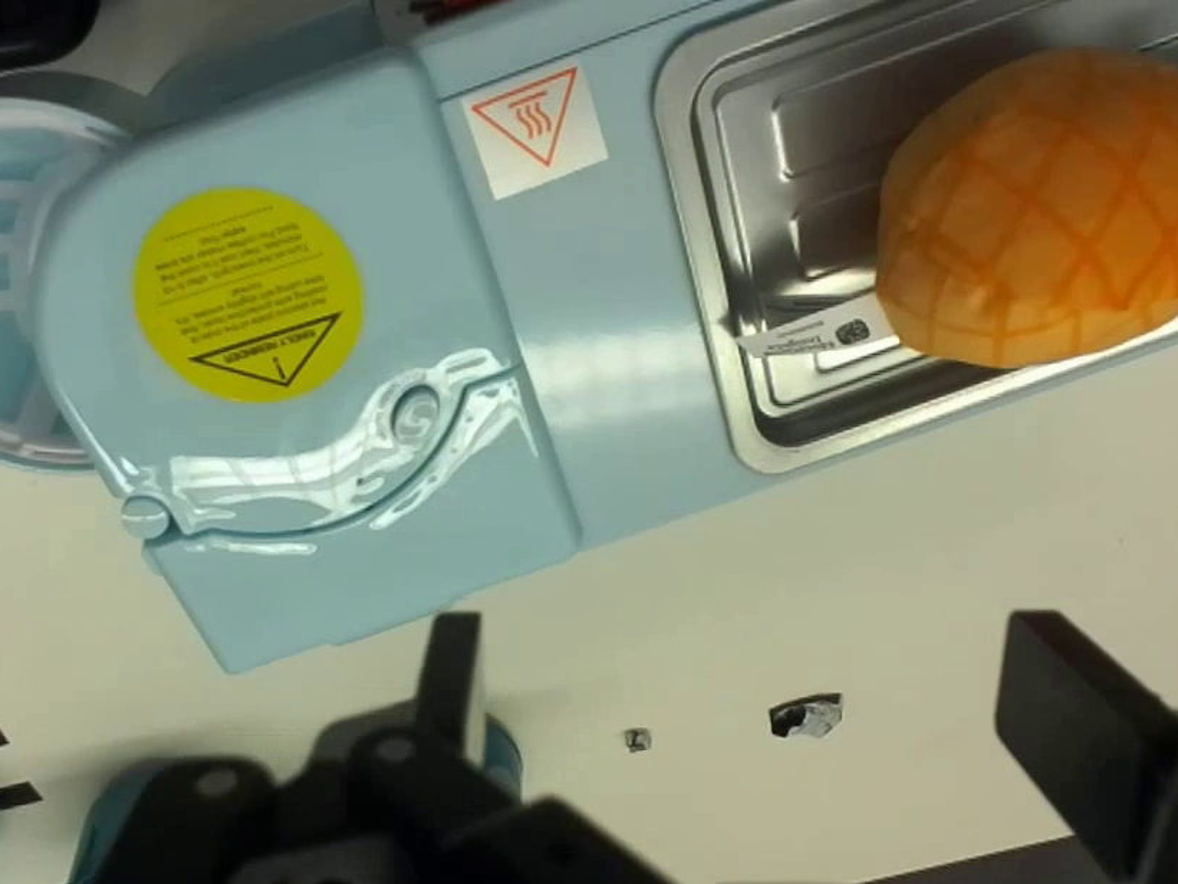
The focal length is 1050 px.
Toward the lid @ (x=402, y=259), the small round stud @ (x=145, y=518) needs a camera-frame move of 8.7 centimeters right, 7.5 centimeters up and 3.3 centimeters back.
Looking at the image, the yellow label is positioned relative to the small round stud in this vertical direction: up.
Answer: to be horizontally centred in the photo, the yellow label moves right.
